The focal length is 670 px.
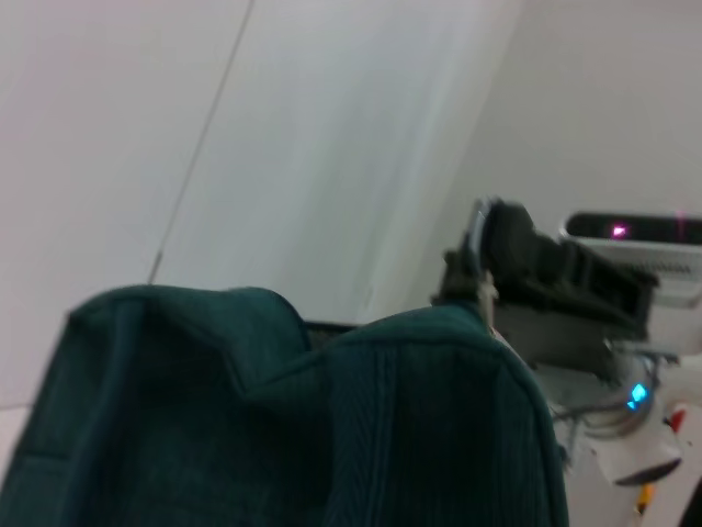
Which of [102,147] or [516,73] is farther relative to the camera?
[516,73]

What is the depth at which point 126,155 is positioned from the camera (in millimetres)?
506

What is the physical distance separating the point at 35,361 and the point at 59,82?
0.702 feet

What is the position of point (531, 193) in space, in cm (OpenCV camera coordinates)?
(36.6, -14.2, 130.9)

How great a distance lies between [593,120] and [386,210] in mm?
516

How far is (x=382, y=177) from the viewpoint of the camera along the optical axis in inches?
38.75

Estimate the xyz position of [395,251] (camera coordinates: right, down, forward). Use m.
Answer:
(0.092, -0.025, 1.183)

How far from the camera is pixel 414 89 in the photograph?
962 millimetres

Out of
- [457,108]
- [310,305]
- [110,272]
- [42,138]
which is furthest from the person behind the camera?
[457,108]

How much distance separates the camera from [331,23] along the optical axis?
695mm

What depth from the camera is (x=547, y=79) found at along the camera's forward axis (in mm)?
1312

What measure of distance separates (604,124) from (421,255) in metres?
0.43

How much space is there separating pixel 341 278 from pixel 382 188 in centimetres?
14.9

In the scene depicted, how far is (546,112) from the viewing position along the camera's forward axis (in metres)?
1.31

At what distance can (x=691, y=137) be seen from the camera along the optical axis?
1273 mm

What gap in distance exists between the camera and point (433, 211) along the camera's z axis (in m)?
1.30

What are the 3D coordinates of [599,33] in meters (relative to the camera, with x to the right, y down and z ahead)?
(0.494, -0.450, 1.303)

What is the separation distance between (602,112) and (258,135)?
883mm

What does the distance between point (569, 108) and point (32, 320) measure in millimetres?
1106

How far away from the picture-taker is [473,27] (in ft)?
3.56

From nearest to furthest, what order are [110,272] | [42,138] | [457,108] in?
[42,138] → [110,272] → [457,108]

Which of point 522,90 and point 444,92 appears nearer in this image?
point 444,92

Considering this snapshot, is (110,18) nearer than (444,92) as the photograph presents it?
Yes
